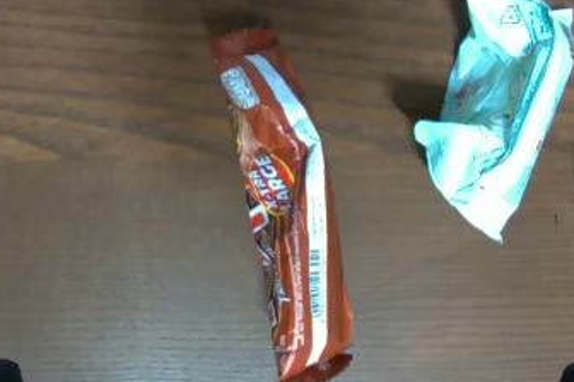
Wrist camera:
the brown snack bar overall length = 0.167 meters
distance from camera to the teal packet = 0.256 meters
